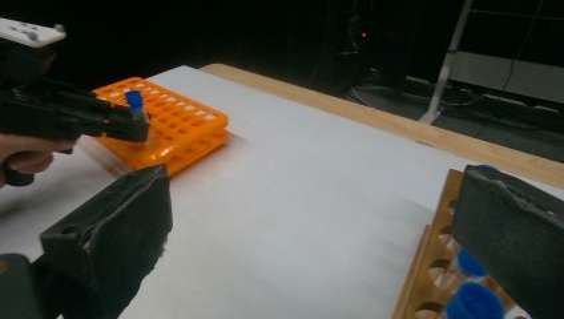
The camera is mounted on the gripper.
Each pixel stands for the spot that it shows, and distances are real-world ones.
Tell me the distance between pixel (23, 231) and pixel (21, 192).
about 75 millimetres
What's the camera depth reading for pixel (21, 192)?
about 347 millimetres
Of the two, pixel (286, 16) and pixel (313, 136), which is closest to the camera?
pixel (313, 136)
